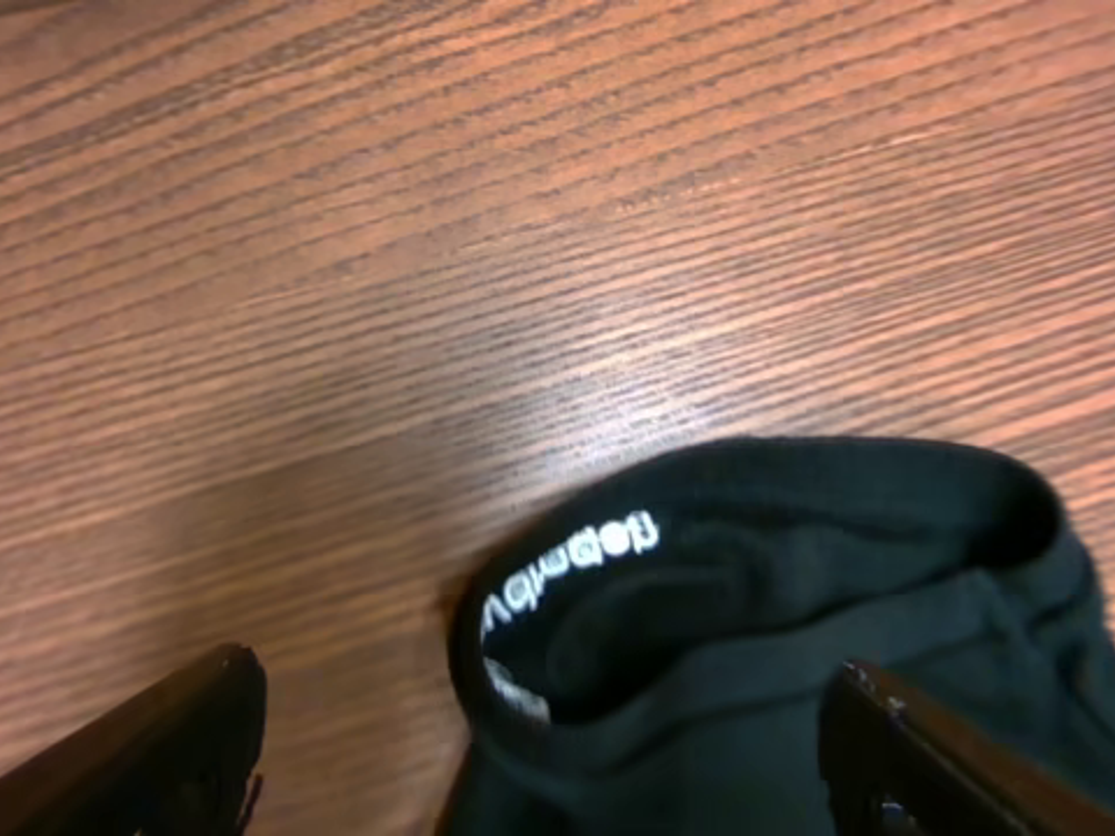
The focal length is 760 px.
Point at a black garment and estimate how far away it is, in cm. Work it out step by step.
Position in the image: (756, 560)
Edge pixels: (451, 637), (1109, 637)
Apparent span = 1109 - 451 = 658 px
True span ≈ 14.7 cm
Depth = focal length × true span / apparent span = 760 × 14.7 / 658 = 17.0 cm
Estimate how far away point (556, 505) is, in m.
0.168
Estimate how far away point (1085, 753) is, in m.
0.165
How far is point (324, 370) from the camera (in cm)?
16.9
